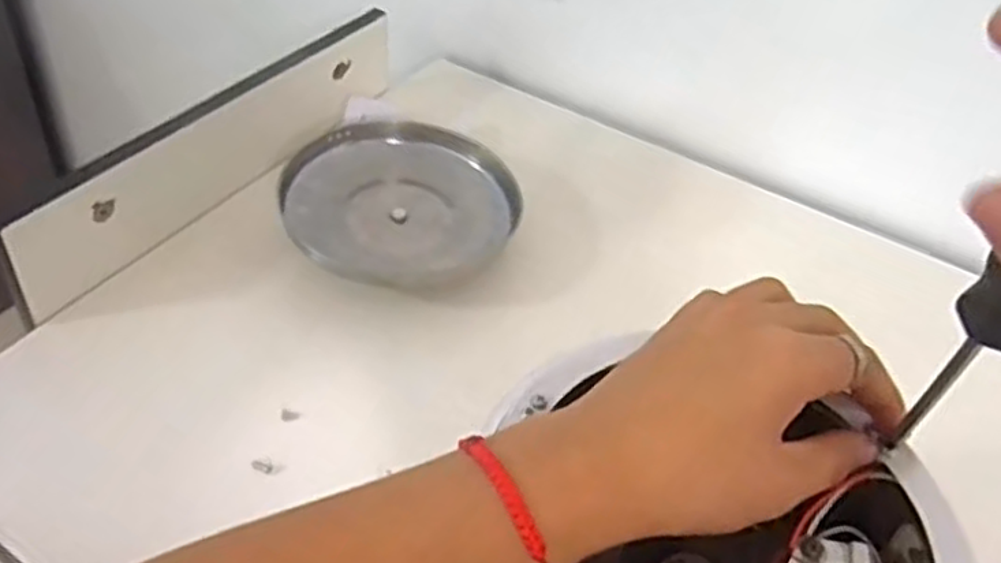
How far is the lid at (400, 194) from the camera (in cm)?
68.4
